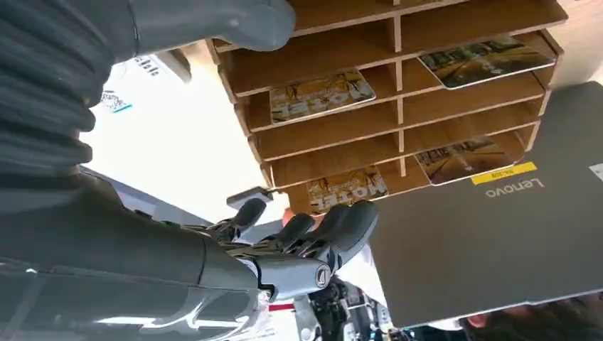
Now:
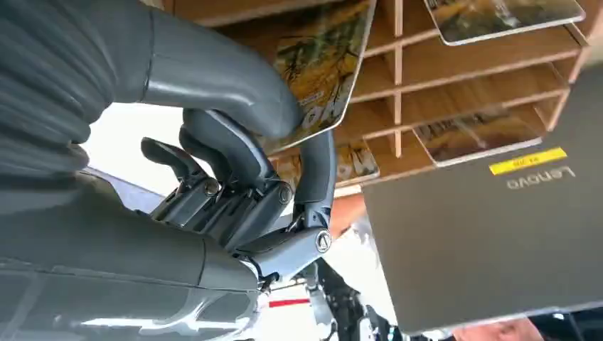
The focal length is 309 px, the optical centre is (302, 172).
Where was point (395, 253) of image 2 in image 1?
[388, 256]
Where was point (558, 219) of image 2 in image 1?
[529, 225]
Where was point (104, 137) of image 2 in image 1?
[117, 146]
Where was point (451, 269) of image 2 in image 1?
[439, 269]
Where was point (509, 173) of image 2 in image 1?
[488, 184]
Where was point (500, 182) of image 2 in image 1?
[482, 193]
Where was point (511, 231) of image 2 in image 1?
[490, 235]
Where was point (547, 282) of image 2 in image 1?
[520, 279]
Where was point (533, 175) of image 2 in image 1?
[508, 186]
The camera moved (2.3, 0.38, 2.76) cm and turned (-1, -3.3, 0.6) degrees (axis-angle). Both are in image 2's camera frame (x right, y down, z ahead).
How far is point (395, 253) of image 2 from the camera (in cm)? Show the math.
Match in image 1: (388, 256)
Lens distortion: small
Without the rotation = (388, 256) rotated by (1, 3.3, -0.6) degrees = (408, 251)
Disparity in x = 408 − 395 = 13 px
Pixels from centre = 408 − 302 = 106 px
Depth = (focal length × move right − pixels from centre × move ahead) ÷ disparity = (309 × 2.3 − 106 × 2.76) ÷ 13 = (710.7 − 292.56) ÷ 13 = 418.14 ÷ 13 = 32.2 cm
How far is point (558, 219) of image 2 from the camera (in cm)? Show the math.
Match in image 1: (529, 225)
Lens distortion: small
Without the rotation = (529, 225) rotated by (1, 3.3, -0.6) degrees = (557, 219)
Disparity in x = 557 − 558 = -1 px, too small to triangulate
Depth ≈ 28.2 cm
